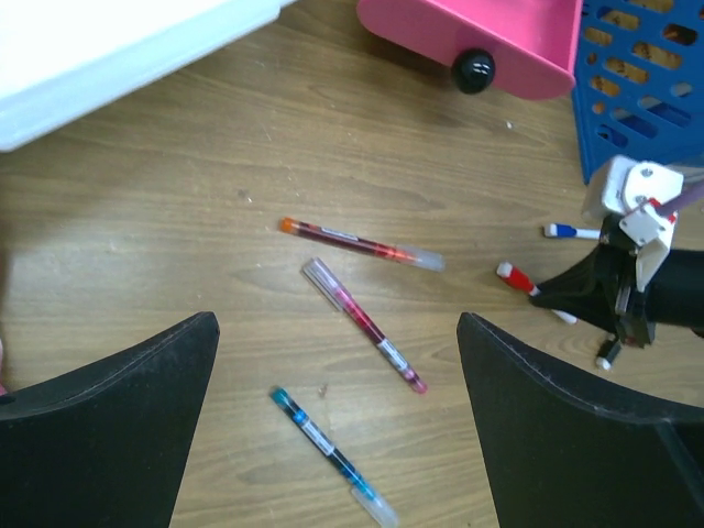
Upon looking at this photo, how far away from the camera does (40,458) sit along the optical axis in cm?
6.7

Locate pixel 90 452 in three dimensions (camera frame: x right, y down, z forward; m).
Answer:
(-0.049, 0.034, 0.079)

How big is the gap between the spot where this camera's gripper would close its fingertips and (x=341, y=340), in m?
0.18

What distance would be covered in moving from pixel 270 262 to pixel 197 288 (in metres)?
0.05

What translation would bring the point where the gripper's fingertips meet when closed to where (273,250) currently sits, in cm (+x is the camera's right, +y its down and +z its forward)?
(-5.2, -3.2, 16.2)

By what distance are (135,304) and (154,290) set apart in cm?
1.3

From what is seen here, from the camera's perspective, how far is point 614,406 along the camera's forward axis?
70mm

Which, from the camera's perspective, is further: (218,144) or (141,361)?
(218,144)

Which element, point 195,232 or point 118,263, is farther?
point 195,232

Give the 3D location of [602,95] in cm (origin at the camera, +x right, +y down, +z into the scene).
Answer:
(26.0, -18.3, 44.8)

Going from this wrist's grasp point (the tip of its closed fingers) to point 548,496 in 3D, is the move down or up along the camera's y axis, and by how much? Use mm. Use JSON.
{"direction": "down", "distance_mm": 25}

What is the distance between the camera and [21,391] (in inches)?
3.25

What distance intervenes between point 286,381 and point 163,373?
20.6 cm

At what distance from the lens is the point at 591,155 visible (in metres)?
0.47

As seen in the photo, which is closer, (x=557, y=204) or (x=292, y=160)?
(x=292, y=160)

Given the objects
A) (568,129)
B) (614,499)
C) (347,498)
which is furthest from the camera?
(568,129)

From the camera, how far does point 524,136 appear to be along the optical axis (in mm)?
437

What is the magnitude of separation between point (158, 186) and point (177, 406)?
0.20 metres

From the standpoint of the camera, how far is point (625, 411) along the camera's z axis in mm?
66

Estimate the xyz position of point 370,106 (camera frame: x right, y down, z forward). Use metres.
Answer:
(0.013, -0.136, 0.358)

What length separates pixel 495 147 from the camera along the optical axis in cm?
41.8

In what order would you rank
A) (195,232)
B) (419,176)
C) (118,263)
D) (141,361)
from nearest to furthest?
1. (141,361)
2. (118,263)
3. (195,232)
4. (419,176)

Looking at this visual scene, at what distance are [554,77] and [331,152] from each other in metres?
0.17

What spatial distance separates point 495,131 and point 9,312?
410 millimetres

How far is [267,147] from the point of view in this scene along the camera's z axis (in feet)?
1.03

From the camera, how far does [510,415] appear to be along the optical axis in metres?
0.10

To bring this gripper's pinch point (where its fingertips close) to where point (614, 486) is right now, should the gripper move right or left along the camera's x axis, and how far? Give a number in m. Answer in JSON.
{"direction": "right", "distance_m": 0.044}
